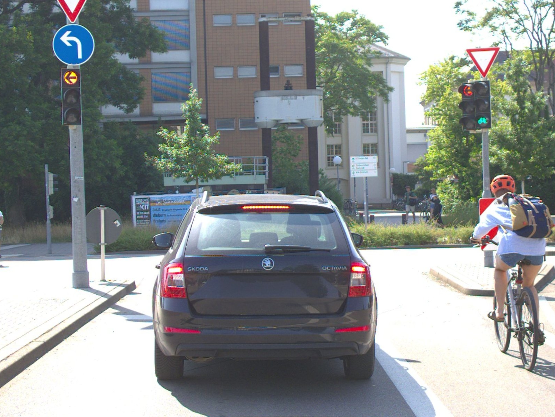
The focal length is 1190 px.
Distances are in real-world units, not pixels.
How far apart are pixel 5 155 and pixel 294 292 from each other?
47794 mm

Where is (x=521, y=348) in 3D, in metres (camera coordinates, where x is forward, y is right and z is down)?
(10.58, 2.17, 1.24)

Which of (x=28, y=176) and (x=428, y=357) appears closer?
(x=428, y=357)

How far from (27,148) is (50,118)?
253 centimetres

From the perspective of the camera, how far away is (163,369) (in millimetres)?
9356

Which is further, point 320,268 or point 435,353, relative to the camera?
point 435,353

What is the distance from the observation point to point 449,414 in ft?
26.6

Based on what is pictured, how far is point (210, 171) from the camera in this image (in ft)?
147

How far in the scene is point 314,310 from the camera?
8554mm

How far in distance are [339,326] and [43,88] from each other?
49.9 m

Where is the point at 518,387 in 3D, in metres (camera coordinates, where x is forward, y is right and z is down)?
(9.19, 1.86, 1.37)

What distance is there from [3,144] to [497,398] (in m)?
47.8

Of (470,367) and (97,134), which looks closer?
(470,367)

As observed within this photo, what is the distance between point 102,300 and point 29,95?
1692 inches

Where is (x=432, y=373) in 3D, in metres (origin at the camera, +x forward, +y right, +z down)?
(9.83, 1.28, 1.35)

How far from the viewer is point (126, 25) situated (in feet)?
209

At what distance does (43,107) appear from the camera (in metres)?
56.1

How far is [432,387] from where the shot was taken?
30.2ft

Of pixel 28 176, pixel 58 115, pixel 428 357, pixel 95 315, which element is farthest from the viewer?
pixel 28 176

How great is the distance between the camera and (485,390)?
9.10 metres

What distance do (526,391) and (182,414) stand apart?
2.75m

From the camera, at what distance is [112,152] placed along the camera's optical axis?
2243 inches

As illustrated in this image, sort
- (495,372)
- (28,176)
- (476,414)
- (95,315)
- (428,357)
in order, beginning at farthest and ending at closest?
(28,176), (95,315), (428,357), (495,372), (476,414)
